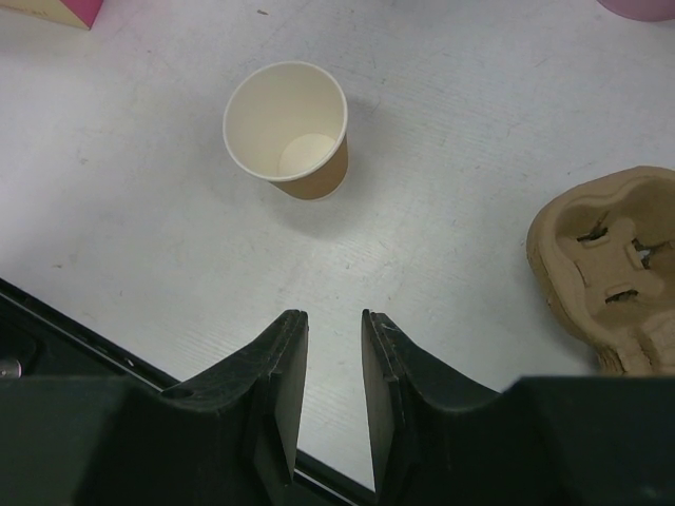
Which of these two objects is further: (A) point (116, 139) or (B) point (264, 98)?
(A) point (116, 139)

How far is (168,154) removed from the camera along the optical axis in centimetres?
39.6

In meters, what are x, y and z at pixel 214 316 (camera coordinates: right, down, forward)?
(-0.104, 0.056, 0.357)

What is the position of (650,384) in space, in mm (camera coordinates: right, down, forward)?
(25, 11, 33)

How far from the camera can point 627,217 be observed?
287 mm

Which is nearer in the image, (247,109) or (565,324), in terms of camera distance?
(565,324)

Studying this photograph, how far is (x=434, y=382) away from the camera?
0.083 meters

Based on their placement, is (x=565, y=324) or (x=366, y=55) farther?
(x=366, y=55)

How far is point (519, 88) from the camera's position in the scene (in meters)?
0.349

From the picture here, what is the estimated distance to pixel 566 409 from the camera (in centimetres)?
3.1

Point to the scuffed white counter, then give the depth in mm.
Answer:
(475, 106), 352 mm

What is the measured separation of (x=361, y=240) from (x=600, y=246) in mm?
176

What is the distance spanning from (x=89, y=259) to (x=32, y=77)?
224mm

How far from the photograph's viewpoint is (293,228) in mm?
360

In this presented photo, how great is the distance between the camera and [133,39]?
1.407 feet

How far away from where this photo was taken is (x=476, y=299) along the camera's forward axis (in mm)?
323

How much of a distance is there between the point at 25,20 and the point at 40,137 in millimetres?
148

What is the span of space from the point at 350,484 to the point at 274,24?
0.415m
